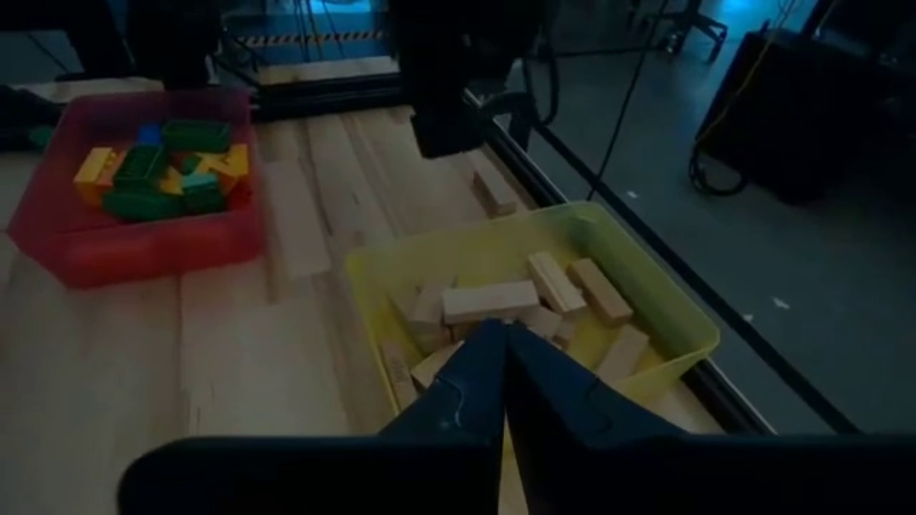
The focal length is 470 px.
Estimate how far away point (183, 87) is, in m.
0.568
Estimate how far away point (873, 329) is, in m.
1.643
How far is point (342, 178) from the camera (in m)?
0.562
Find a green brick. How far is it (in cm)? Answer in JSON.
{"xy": [189, 135], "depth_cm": 50.8}
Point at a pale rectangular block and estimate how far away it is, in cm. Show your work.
Pixel: (497, 301)
Edge pixels: (444, 307), (537, 297)
Size in pixels = √((537 - 444)² + (307 - 297)²) = 94 px
Actual size ≈ 7.5 cm
Distance = focal length · actual size / size in pixels = 470 · 7.5 / 94 = 37.5 cm
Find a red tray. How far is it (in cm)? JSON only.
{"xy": [96, 251], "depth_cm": 39.1}
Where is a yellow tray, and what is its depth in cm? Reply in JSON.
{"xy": [478, 252], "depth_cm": 44.0}
